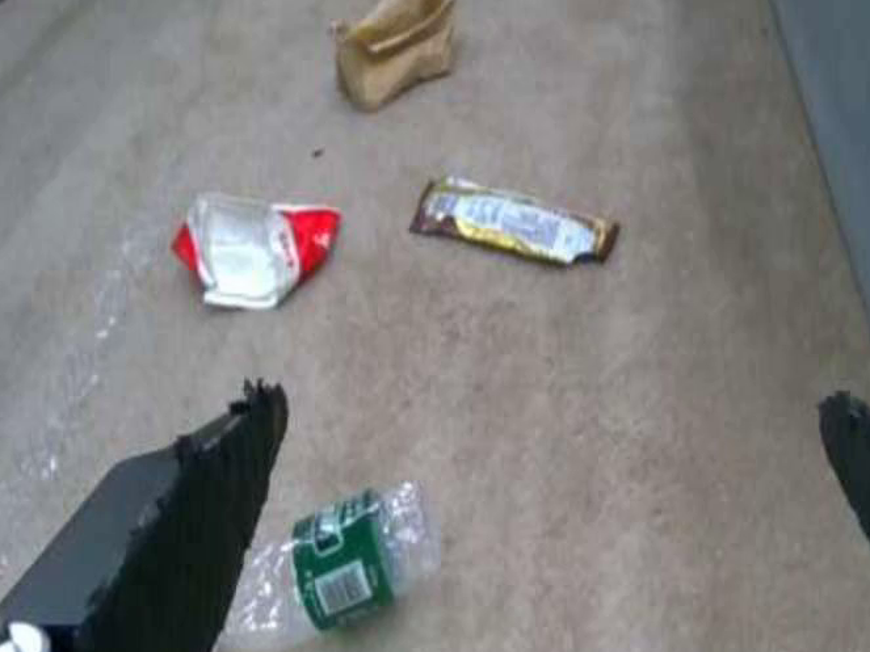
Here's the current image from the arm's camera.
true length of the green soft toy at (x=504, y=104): no green soft toy in this image
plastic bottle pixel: (x=333, y=563)
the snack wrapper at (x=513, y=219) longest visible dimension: 8 in
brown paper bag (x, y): (x=395, y=41)
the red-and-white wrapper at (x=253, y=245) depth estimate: 24 in
